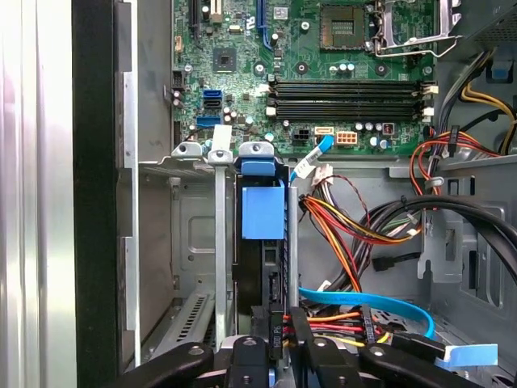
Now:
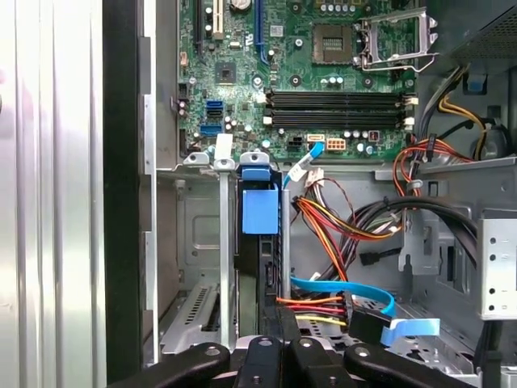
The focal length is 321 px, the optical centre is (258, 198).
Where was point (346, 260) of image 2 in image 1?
[359, 267]
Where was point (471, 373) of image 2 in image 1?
out of view
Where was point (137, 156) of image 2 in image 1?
[115, 146]
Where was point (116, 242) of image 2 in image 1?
[90, 250]
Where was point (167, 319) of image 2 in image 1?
[159, 331]
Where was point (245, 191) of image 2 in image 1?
[245, 189]
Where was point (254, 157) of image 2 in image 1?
[256, 147]
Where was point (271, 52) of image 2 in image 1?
[274, 36]
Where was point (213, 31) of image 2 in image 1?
[211, 13]
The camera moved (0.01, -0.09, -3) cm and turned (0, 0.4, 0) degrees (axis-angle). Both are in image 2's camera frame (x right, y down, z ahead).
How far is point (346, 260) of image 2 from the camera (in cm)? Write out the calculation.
In image 1: (359, 267)
Lens distortion: small
Corrected for the turn = (359, 267) rotated by (0, -0.4, 0) degrees = (357, 267)
Shift in x = 357 - 346 = 11 px
Pixels from centre = 357 - 258 = 99 px
Depth = (focal length * move right - pixels from centre * move ahead) / shift = (321 * 0.01 - 99 * (-3)) / 11 = (3.21 - (-297)) / 11 = 300.21 / 11 = 27.3 cm
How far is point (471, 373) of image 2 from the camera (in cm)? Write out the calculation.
In image 1: out of view, so can't triangulate
Depth by eye ~ 19.5 cm
